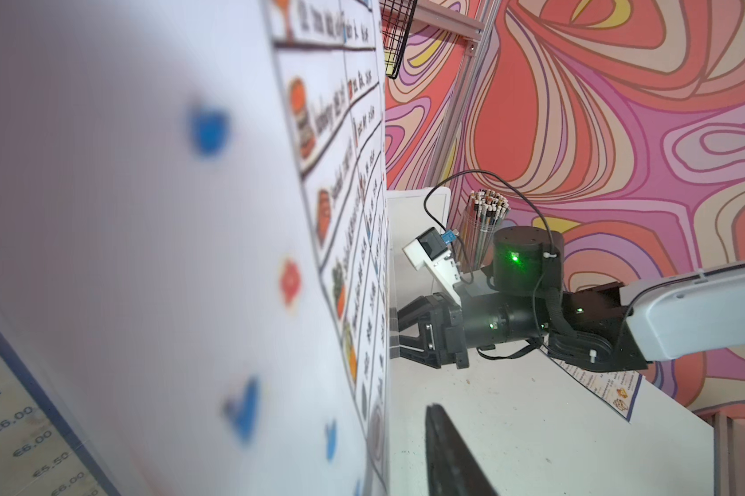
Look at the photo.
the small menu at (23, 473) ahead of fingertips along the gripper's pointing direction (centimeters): 2.4
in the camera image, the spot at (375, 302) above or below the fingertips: above
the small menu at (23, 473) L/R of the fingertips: left
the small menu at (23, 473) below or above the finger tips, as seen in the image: below
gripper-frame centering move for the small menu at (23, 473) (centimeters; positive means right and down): (-17.5, 7.2)
